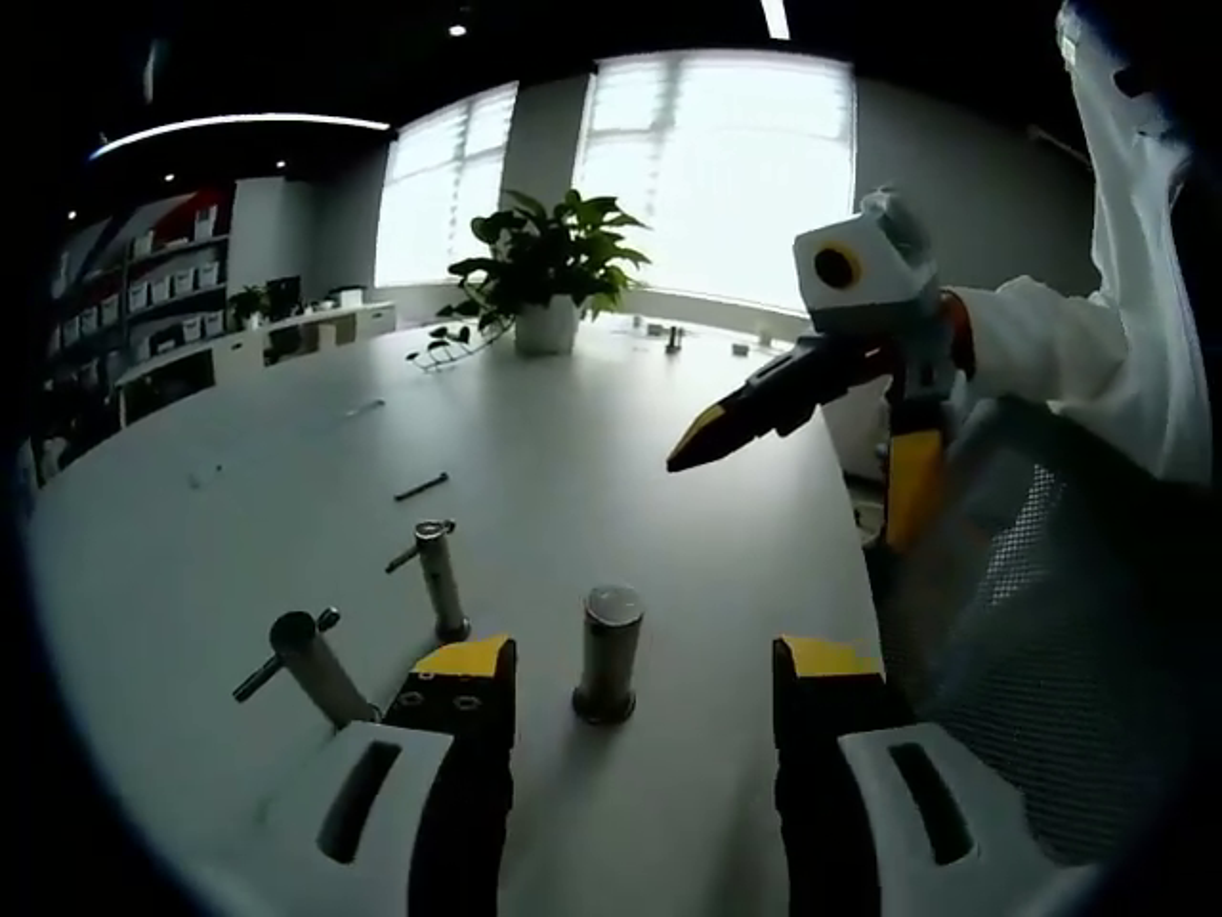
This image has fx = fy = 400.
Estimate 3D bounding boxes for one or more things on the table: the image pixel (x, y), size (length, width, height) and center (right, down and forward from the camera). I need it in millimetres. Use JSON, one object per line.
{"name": "metal cylinder pin", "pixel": [613, 616], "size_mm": [23, 17, 64], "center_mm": [-3, 78, 135]}

